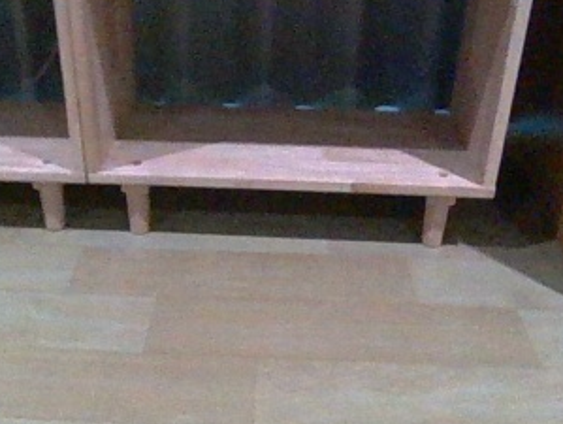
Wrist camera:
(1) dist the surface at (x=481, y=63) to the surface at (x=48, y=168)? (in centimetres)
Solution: 66.5 cm
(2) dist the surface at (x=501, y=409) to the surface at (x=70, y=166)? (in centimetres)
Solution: 68.4 cm
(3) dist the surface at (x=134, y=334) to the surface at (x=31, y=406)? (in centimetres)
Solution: 16.8 cm
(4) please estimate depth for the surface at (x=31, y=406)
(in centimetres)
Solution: 82.8 cm
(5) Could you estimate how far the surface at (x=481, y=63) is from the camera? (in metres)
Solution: 1.152 m
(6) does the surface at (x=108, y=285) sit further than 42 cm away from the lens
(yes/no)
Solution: Yes
